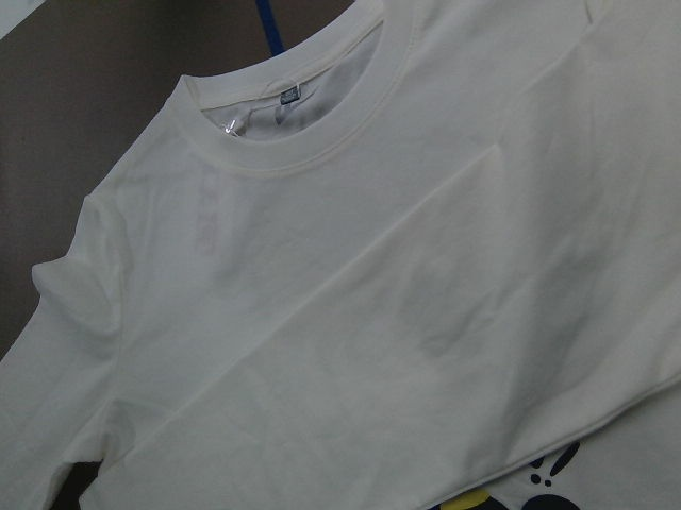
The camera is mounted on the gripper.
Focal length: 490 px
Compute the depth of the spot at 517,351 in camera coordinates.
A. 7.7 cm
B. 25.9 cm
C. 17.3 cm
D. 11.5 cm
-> B
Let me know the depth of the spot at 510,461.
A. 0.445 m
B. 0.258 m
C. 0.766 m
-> B
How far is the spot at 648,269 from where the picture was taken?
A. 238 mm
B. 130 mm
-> A
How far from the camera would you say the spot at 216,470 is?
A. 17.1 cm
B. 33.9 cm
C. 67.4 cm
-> B
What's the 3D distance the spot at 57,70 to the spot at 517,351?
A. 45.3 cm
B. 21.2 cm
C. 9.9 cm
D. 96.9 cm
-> A
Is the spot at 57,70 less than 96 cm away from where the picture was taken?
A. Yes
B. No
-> A
